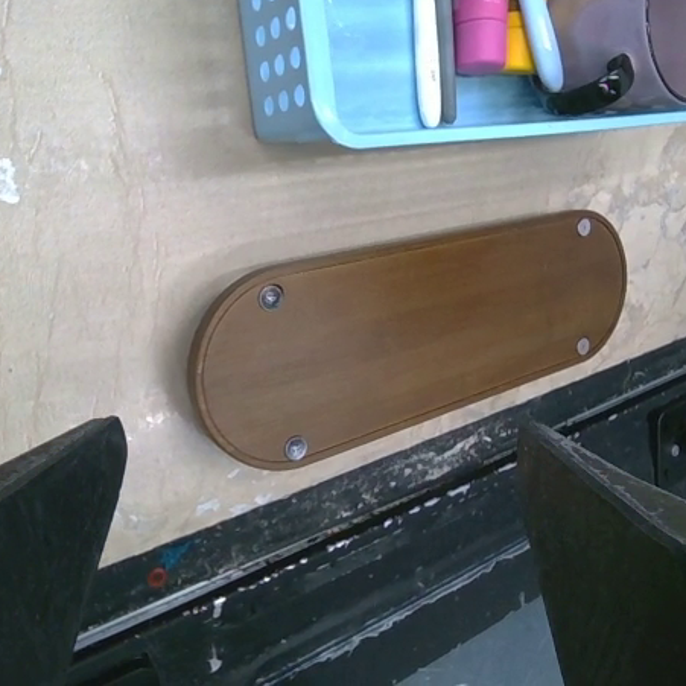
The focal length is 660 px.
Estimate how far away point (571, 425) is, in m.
0.49
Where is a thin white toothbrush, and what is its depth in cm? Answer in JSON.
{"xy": [428, 47], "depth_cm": 34.9}
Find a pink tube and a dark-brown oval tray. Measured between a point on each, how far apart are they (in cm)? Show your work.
Pink tube: at (481, 17), depth ≈ 34.6 cm
Dark-brown oval tray: at (412, 336), depth ≈ 35.6 cm
Gap in the image plane ≈ 17.3 cm
Depth gap = 35.6 - 34.6 = 1.0 cm
Distance = √(gap in the image plane² + depth gap²) = √(17.3² + 1.0²) = 17.3 cm
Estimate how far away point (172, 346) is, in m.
0.31
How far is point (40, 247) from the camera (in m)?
0.27
